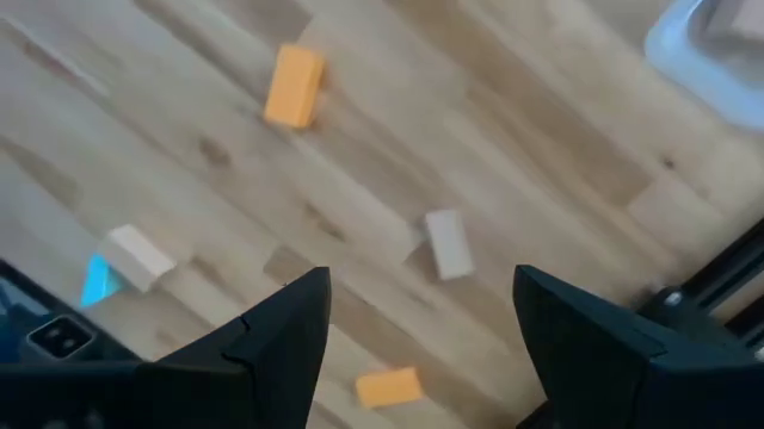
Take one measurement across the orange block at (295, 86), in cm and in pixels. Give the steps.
True size ≈ 6.4 cm
Edges: (286, 126), (306, 46)
Size in pixels = sqrt((306 - 286)^2 + (126 - 46)^2) = 82 px
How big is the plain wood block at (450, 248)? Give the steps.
True size ≈ 6.3 cm
Edges: (440, 211), (458, 276)
Size in pixels = sqrt((458 - 440)^2 + (276 - 211)^2) = 67 px
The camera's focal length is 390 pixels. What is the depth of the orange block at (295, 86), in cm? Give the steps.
Depth = focal length * true size / size in pixels = 390 * 6.4 / 82 = 30.4 cm
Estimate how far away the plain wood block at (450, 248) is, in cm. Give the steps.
Depth = focal length * true size / size in pixels = 390 * 6.3 / 67 = 36.7 cm
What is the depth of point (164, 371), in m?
0.041
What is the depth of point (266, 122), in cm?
34.8
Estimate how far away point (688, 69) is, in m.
0.300
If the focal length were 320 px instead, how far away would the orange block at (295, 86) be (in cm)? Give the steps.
Depth = focal length * true size / size in pixels = 320 * 6.4 / 82 = 25.0 cm
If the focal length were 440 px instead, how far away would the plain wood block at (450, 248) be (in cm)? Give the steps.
Depth = focal length * true size / size in pixels = 440 * 6.3 / 67 = 41.4 cm
